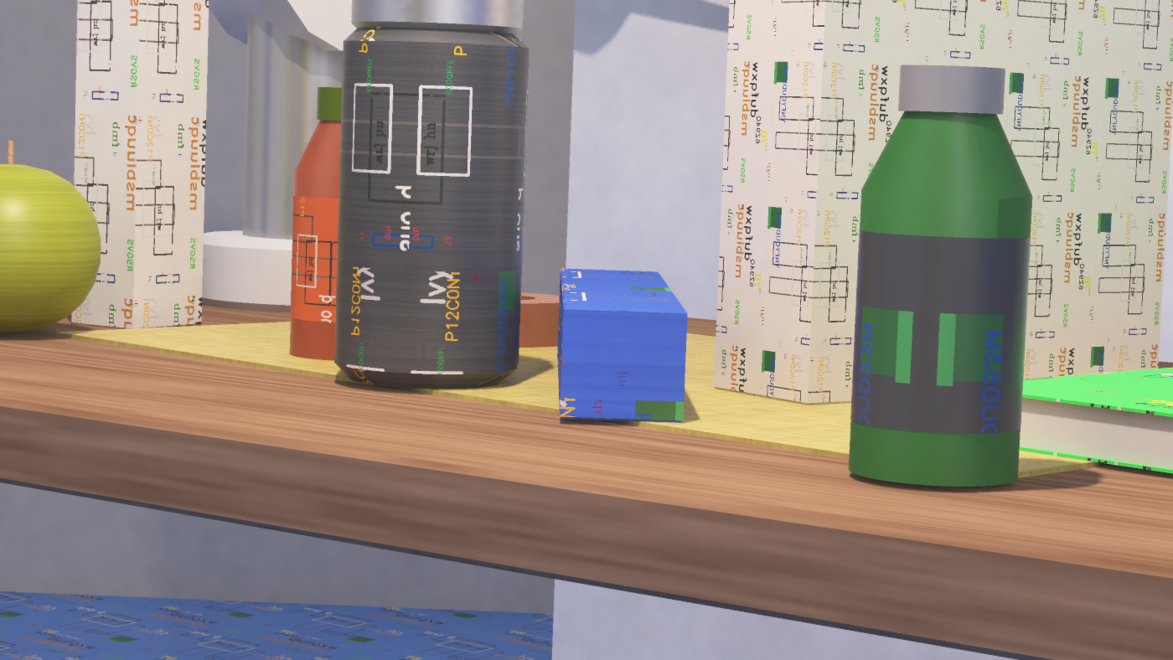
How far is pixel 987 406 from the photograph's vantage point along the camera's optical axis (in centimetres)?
68.6

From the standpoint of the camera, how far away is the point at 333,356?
96.5 cm

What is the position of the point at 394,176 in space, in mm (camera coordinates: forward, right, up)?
(869, -69, 55)

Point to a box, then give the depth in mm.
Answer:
(620, 347), 804 mm

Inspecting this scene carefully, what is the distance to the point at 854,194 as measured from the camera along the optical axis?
87.4 centimetres

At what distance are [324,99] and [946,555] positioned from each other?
0.434 metres

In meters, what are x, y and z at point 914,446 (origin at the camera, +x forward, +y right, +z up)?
(0.686, 0.092, -0.033)

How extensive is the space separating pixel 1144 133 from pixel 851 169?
0.505ft

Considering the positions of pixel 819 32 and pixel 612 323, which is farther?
pixel 819 32

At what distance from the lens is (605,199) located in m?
1.587

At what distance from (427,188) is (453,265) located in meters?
0.029

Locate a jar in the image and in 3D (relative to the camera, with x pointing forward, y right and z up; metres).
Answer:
(431, 193), at (0.867, -0.055, 0.049)

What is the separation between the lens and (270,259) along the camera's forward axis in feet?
3.934

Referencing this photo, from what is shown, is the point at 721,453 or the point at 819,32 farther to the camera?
the point at 819,32

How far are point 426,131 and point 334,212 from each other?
106mm

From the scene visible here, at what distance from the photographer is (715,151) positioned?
1.536 m

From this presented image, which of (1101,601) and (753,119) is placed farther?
(753,119)

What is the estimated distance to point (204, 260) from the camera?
1.224 m

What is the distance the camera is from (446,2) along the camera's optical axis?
2.837 ft
